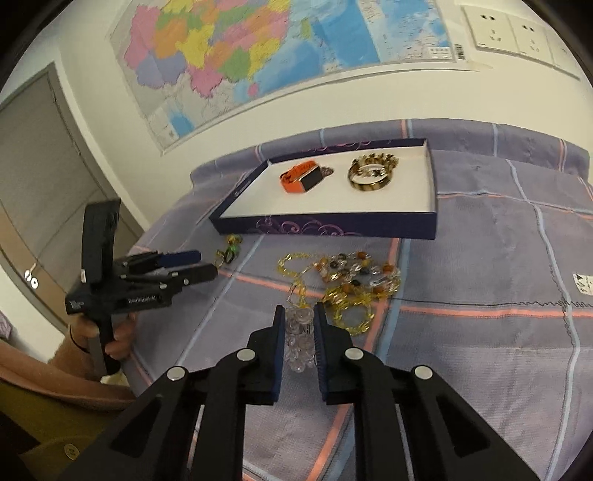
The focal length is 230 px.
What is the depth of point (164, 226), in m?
0.463
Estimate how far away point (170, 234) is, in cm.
41.7
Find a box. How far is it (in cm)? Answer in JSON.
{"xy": [338, 216], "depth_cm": 21.3}
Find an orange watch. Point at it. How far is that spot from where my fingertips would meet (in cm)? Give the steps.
Where the fingertips would meet: at (299, 318), depth: about 12.9 cm
Orange watch: at (307, 174), depth: about 30.9 cm
Forward = object depth - fingertip depth = 30.9 - 12.9 = 18.0 cm
Right of the fingertips: about 1.3 cm
Down from the fingertips: about -15.2 cm
Straight-line distance = sqrt(forward^2 + right^2 + down^2) = sqrt(18.0^2 + 1.3^2 + (-15.2)^2) = 23.6 cm
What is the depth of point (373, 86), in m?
0.301
